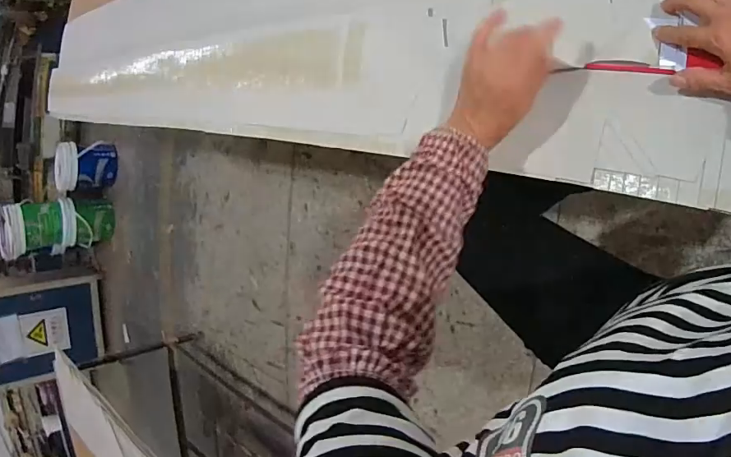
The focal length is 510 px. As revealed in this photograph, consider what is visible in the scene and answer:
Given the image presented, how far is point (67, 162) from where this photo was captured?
3.052 m

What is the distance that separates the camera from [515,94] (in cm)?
43.4

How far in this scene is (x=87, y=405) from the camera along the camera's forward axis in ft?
5.184

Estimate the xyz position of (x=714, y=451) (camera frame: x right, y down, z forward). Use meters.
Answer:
(0.146, 0.099, 0.165)

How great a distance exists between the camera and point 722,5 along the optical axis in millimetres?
318

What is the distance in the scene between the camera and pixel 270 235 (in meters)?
2.044

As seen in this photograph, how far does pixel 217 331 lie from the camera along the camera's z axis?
2.424 m

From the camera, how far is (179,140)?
2.524 m

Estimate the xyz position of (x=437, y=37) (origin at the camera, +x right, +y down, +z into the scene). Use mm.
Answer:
(79, -228, 570)

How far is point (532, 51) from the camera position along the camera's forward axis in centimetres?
41.4

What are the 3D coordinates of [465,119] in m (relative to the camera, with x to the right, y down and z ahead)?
(0.092, -0.102, 0.458)

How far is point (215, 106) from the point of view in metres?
0.914
